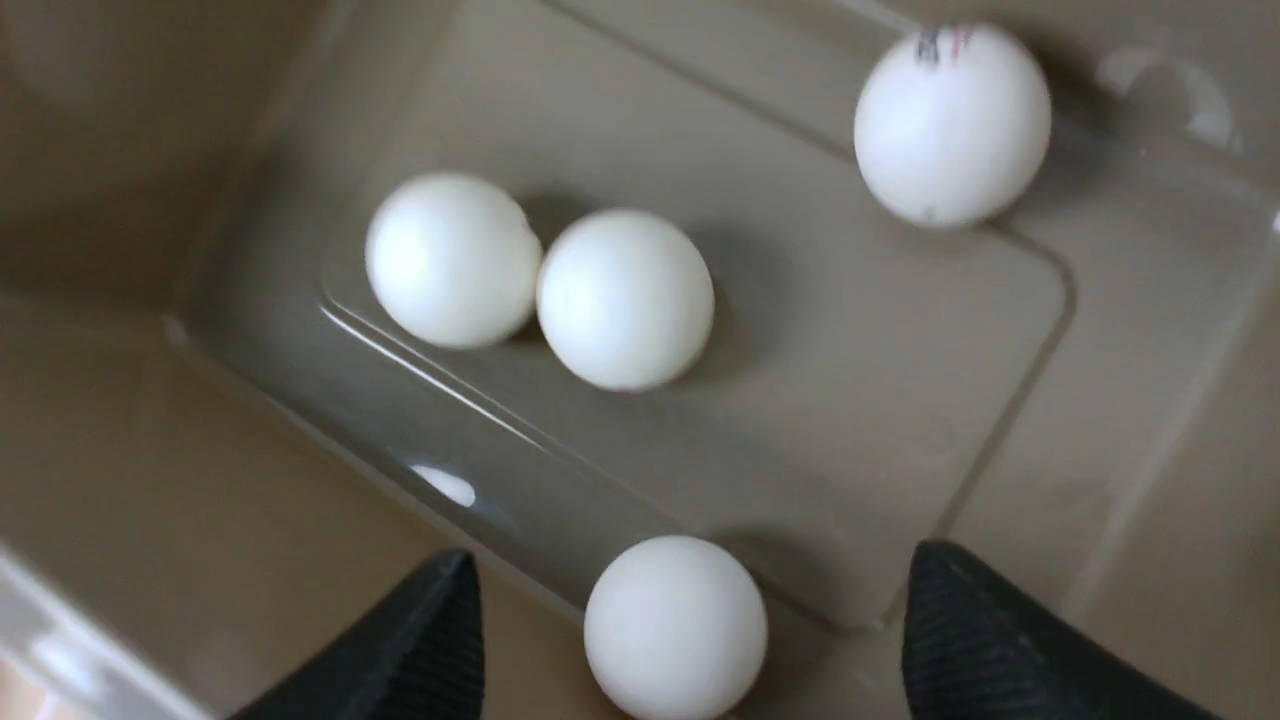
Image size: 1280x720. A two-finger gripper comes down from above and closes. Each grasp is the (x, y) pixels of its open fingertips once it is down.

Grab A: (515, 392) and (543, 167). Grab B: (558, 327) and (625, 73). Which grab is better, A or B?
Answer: A

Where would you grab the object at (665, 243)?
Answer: [[532, 405], [591, 188]]

